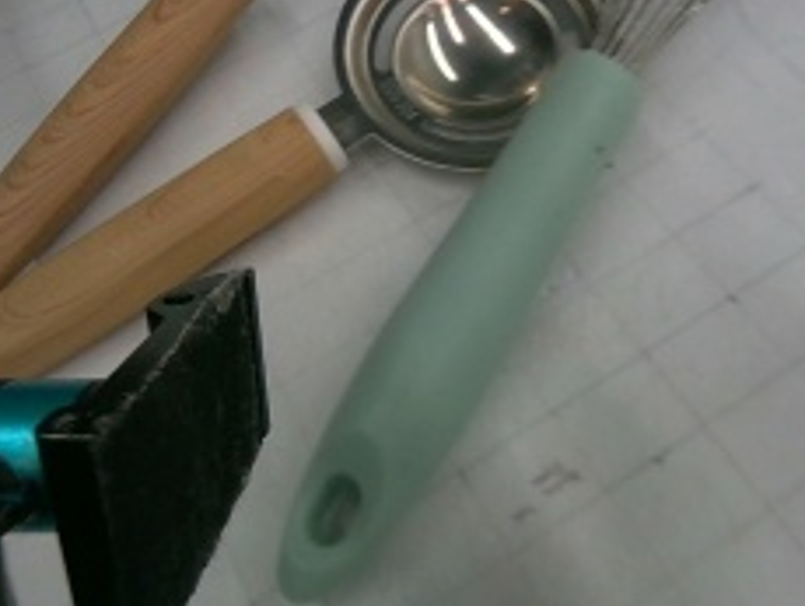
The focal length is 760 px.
How long does the mint-green handle at (442, 345) measure from end to end (millimetres)?
Answer:
127 millimetres
